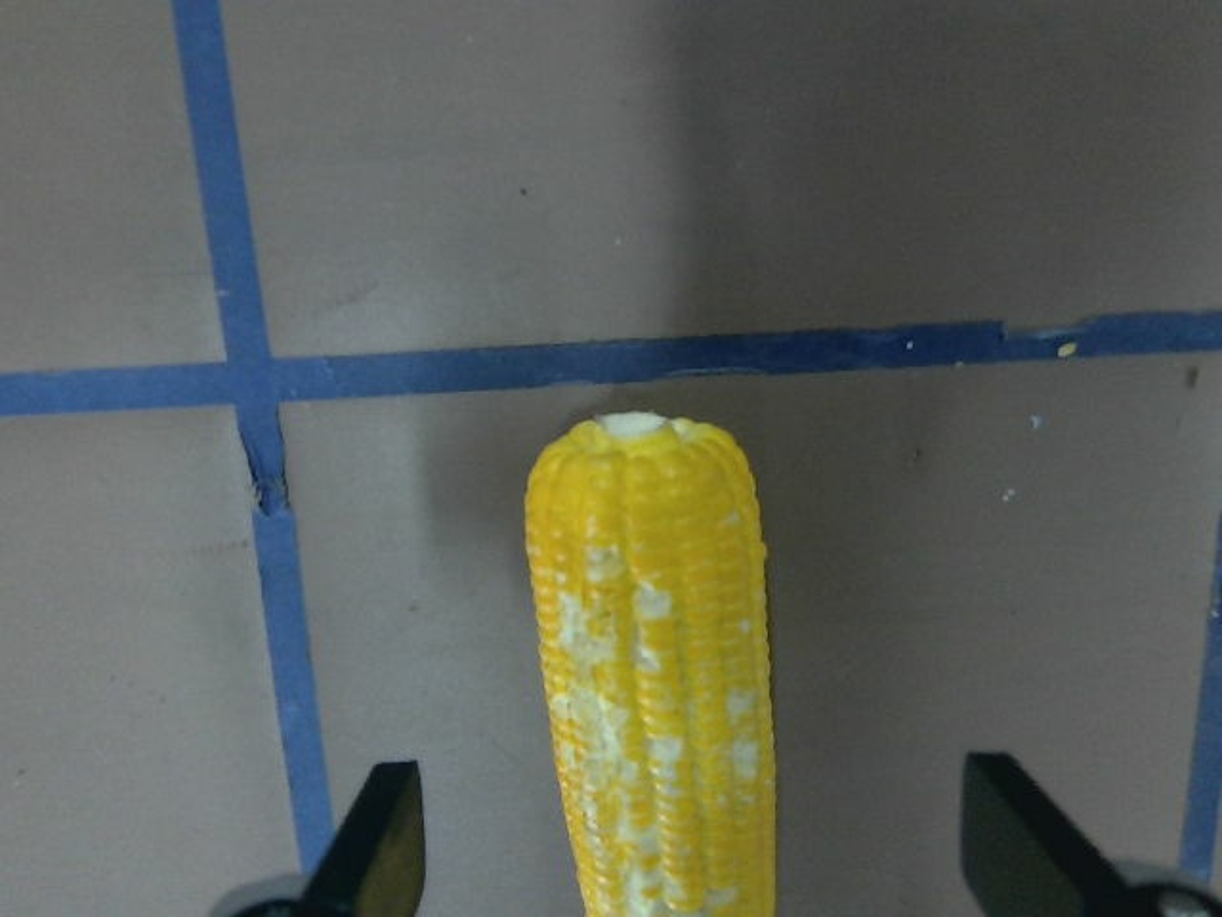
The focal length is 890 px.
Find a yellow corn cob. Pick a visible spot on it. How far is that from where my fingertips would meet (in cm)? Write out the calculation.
Where the fingertips would meet: at (684, 779), depth ≈ 16.0 cm
Yellow corn cob: at (642, 514), depth ≈ 16.7 cm
Forward = object depth - fingertip depth = 16.7 - 16.0 = 0.7 cm
Right of the fingertips ≈ -0.7 cm
Down from the fingertips ≈ -4.7 cm
Straight-line distance = √(forward² + right² + down²) = √(0.7² + (-0.7)² + (-4.7)²) = 4.8 cm
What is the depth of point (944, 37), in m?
0.19
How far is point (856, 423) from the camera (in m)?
0.21
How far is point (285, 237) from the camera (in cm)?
19.4
